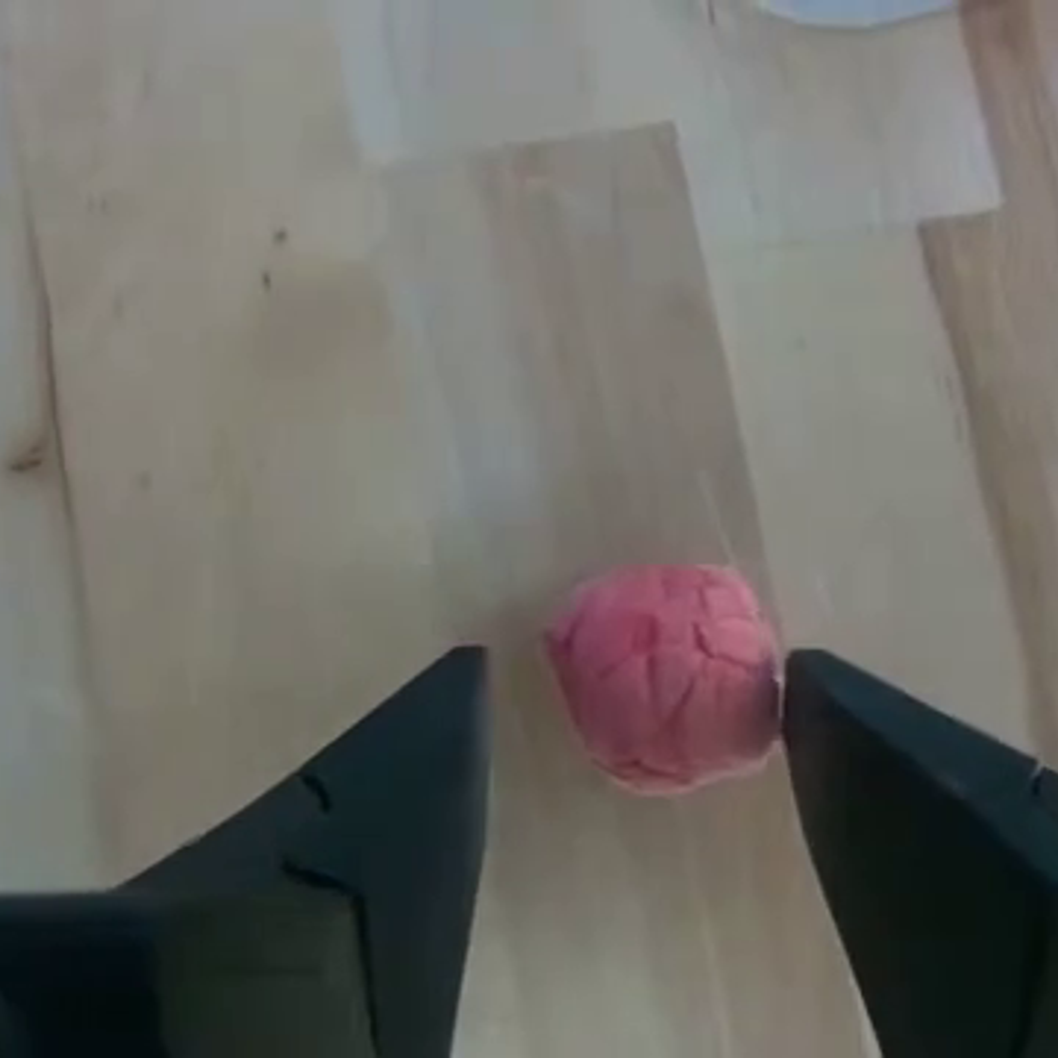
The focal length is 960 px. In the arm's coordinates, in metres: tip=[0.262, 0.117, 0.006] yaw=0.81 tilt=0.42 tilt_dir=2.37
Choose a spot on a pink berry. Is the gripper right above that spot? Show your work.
Pink berry: pixel (662, 677)
Spot straight below the gripper: (663, 688)
Offset right in the image ≈ -0.001 m
Offset up in the image ≈ 0.001 m
Image right, in the arm's axes = (cos(yaw), sin(yaw)) = (cos(0.81), sin(0.81)) = (0.689, 0.724)
Image up, in the arm's axes = (-sin(yaw), cos(yaw)) = (-0.724, 0.689)
Move = offset right · image right + offset up · image up = -0.001 · (0.689, 0.724) + 0.001 · (-0.724, 0.689) = (-0.001, 0.000) m
New position = tip + move = (0.262, 0.117) + (-0.001, 0.000) = (0.261, 0.117) m
Length of the move = √((-0.001)² + 0.000²) = 0.001 m
Lined up (within 0.02 m)? 0.001 < 0.02, so yes
